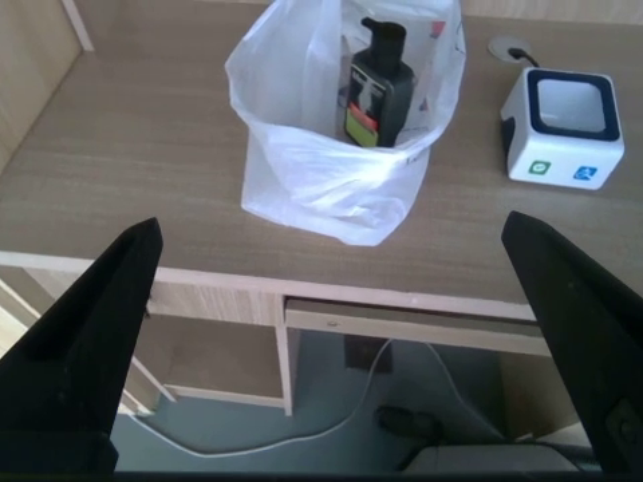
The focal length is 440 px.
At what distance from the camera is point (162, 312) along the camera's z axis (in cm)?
50.3

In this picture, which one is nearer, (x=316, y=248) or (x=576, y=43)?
(x=316, y=248)

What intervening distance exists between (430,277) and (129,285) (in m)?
0.33

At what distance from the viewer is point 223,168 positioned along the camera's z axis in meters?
0.46

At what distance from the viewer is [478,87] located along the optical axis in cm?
56.3

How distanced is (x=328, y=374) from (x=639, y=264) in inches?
28.14

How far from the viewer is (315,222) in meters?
0.37

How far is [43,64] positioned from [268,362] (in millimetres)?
656

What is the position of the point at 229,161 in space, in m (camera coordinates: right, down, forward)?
(-0.099, -0.083, 0.468)

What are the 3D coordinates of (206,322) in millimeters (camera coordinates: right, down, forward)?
(-253, 178, 957)

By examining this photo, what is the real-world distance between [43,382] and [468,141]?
49.8 centimetres

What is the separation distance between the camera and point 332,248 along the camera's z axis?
0.41 meters

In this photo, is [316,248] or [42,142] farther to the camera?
[42,142]

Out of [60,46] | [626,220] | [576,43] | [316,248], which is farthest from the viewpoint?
[576,43]

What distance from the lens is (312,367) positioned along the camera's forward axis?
3.370 feet

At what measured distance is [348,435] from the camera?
0.95m

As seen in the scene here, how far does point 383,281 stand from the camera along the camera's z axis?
39.5cm

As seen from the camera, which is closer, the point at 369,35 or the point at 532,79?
the point at 532,79

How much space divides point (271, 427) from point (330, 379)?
0.547 ft

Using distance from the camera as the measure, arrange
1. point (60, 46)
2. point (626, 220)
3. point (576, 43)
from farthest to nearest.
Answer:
point (576, 43), point (60, 46), point (626, 220)

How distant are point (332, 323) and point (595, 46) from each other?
0.51 metres

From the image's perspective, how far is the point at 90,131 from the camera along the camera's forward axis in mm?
483

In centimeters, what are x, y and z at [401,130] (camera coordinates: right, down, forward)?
(7.7, -10.9, 45.4)
